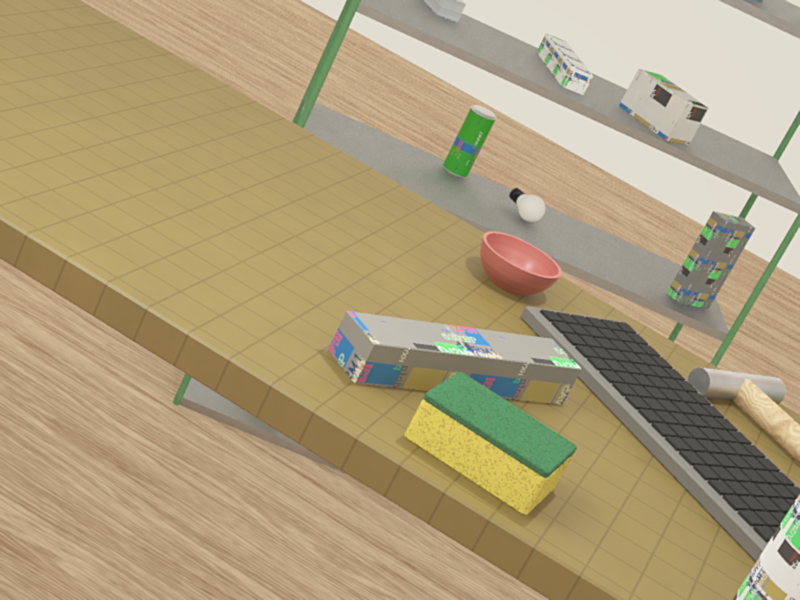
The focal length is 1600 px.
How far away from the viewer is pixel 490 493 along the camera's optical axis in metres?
1.106

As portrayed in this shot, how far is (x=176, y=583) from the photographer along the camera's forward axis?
250.3 centimetres

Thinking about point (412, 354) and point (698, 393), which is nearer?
point (412, 354)

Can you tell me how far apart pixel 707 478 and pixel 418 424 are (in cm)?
27.3

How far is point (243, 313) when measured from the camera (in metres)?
1.189

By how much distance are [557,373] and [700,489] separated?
14.4cm

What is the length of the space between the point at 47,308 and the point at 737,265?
121.19 inches

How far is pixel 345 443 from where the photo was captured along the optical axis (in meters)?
1.101

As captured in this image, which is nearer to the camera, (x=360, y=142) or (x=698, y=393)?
(x=698, y=393)

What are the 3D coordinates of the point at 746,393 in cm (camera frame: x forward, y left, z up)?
(145.9, -31.7, -8.6)

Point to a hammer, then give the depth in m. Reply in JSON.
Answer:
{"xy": [752, 401], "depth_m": 1.452}

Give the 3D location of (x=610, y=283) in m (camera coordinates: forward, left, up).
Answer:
(2.880, -0.380, 0.030)

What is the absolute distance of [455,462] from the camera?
1111mm

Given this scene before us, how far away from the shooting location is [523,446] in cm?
110.3

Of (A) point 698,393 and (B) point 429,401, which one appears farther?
(A) point 698,393

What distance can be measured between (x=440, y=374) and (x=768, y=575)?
293mm

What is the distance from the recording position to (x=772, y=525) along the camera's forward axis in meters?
1.230

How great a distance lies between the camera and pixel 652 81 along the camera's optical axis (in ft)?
9.243

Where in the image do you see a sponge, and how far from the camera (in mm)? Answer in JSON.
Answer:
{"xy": [490, 442], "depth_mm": 1097}
